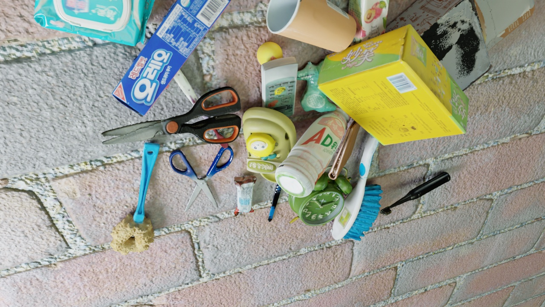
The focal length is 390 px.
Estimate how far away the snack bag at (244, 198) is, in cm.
78.6
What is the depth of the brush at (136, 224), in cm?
71.0
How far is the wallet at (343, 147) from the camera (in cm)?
74.6
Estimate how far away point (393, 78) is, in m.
0.607
